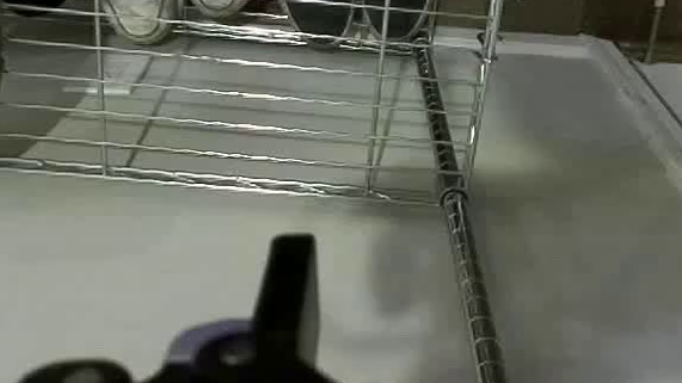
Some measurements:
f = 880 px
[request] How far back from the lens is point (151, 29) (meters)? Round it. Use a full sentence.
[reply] The estimated depth of point (151, 29) from the camera is 1.2 m.
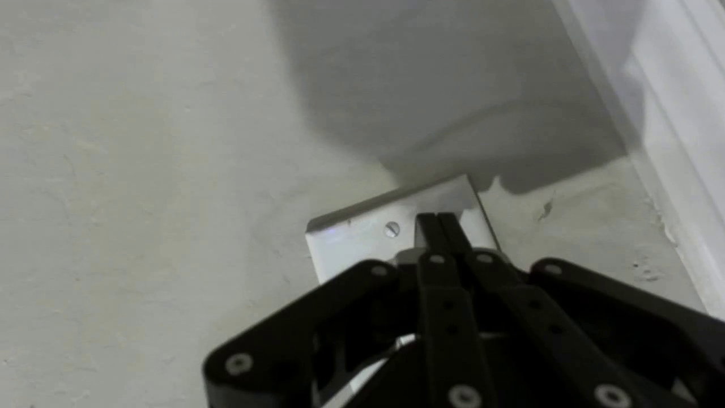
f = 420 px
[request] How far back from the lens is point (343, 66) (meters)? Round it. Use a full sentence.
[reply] The estimated depth of point (343, 66) from the camera is 0.2 m.
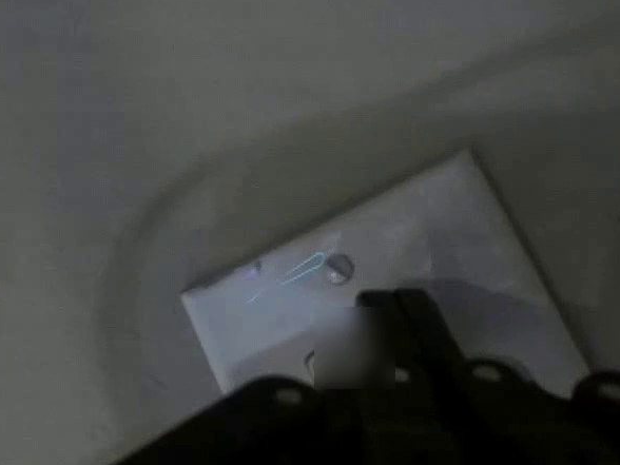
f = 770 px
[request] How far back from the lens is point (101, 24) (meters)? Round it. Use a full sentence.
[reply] The estimated depth of point (101, 24) from the camera is 0.2 m.
